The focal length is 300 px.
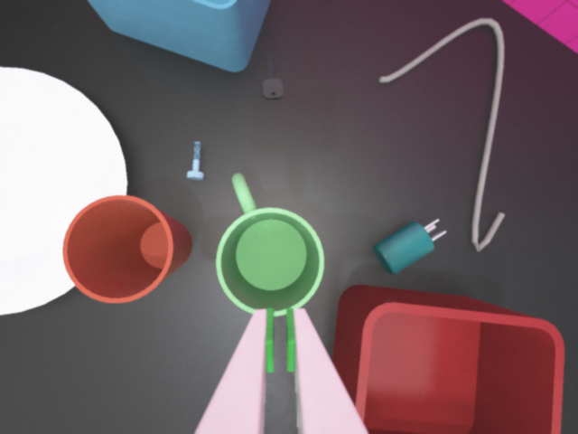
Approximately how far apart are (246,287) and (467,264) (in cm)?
21.9

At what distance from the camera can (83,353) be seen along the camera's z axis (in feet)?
0.888

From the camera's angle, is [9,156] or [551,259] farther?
[551,259]

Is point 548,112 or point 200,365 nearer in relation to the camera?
point 200,365

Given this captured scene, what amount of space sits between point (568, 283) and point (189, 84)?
430 millimetres

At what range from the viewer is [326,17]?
1.000 ft

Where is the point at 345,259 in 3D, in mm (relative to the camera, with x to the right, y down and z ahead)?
(55, 41, 289)

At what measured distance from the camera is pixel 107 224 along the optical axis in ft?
0.732

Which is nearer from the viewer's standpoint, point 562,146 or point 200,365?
point 200,365

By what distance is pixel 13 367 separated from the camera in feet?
0.875

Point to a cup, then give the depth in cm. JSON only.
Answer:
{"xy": [123, 248], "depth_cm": 25.1}

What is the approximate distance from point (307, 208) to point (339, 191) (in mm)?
36

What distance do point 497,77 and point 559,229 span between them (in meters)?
0.168

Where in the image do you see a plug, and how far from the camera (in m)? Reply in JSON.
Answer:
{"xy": [405, 246], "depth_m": 0.266}

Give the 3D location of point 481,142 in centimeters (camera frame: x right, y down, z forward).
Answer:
(19.8, -7.7, 30.4)

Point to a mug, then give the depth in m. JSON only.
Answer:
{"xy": [268, 257], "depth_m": 0.281}

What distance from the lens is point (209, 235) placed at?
0.931 ft

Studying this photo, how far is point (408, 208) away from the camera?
29.6 centimetres

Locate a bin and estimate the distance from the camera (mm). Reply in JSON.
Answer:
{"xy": [446, 363], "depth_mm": 284}

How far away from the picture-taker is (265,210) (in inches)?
7.98

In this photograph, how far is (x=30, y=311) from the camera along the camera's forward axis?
271 mm

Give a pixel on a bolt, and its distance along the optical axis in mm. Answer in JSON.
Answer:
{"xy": [196, 164], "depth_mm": 278}

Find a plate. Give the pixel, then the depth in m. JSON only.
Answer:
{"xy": [47, 180], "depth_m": 0.275}
